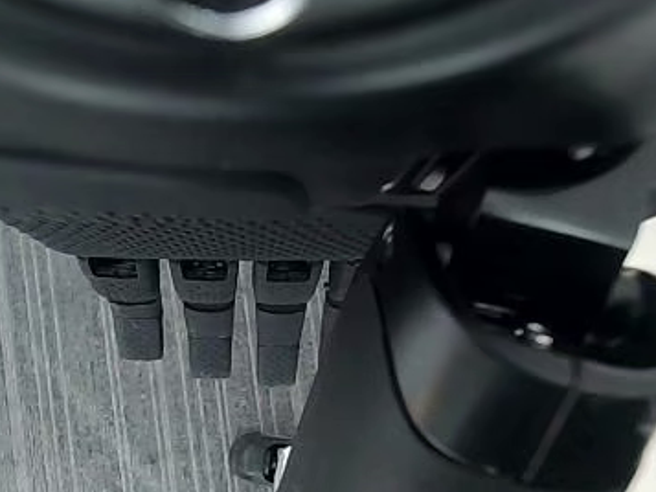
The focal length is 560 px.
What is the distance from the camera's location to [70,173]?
0.064 metres

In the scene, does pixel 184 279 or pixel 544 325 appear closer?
pixel 544 325

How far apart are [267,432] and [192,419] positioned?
0.082 metres

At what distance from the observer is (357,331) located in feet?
0.218

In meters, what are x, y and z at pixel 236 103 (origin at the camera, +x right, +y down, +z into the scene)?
(-0.009, -0.014, 0.057)

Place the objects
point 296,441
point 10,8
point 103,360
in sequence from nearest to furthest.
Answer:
point 10,8, point 296,441, point 103,360

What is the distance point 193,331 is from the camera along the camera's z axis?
0.155 metres

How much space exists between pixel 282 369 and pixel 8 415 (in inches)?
19.91

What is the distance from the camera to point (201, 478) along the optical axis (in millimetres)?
555

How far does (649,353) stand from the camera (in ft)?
0.204

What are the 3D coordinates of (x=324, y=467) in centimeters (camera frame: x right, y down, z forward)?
(0.0, 2.8, 6.8)

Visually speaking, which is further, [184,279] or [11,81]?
[184,279]

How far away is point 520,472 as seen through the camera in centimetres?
6.0

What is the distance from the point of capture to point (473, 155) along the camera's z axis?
64mm

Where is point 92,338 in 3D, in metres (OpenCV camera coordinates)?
(-0.250, 0.097, 0.563)

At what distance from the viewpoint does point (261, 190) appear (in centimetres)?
6.6

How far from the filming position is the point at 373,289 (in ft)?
0.215

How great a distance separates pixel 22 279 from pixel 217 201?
1.928 feet

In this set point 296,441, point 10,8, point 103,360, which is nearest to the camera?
point 10,8

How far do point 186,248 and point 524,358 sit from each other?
5.6 cm

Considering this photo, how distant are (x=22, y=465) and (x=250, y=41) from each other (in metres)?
0.609

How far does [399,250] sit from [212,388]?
0.545m
